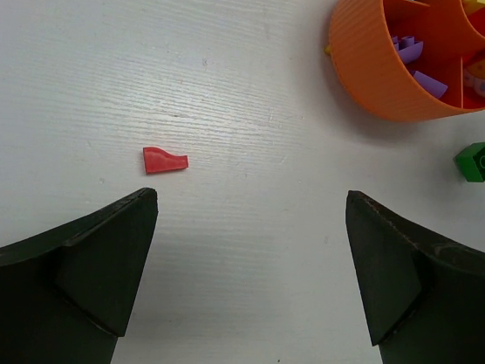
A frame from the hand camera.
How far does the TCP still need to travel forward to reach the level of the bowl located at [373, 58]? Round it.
13 cm

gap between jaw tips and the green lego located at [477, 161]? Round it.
31 cm

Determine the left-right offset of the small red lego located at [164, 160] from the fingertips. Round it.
7 cm left

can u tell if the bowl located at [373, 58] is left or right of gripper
right

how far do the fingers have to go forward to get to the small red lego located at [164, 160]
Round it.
8 cm

